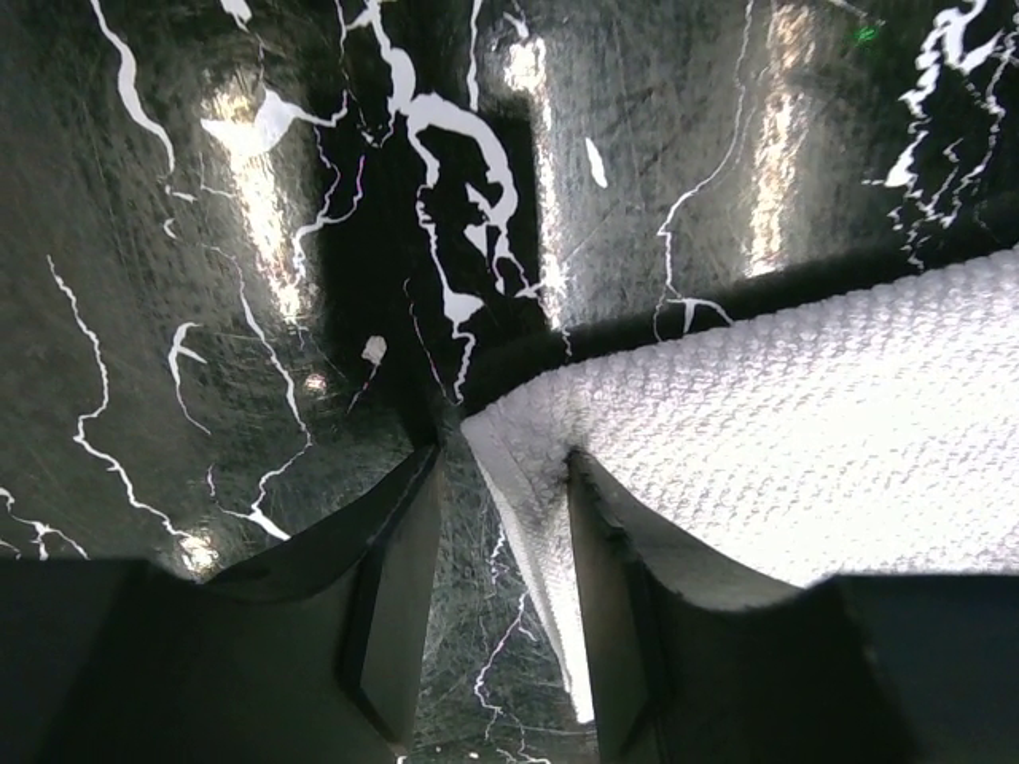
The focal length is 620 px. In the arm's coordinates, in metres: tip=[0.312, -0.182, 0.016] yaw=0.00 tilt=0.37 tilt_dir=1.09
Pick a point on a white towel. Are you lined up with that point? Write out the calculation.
White towel: pixel (822, 438)
Going straight down, the gripper lands at: (504, 468)
Error right in the image ~ 0.078 m
Error up in the image ~ 0.006 m
Image right, in the arm's axes = (cos(yaw), sin(yaw)) = (cos(0.00), sin(0.00)) = (1.000, 0.000)
Image up, in the arm's axes = (-sin(yaw), cos(yaw)) = (0.000, 1.000)
Move = error right * image right + error up * image up = 0.078 * (1.000, 0.000) + 0.006 * (0.000, 1.000) = (0.078, 0.006) m
New position = tip + move = (0.312, -0.182) + (0.078, 0.006) = (0.390, -0.176) m
Distance to move = sqrt(0.078**2 + 0.006**2) = 0.078 m
Lined up (within 0.02 m)? 0.078 >= 0.02, so no
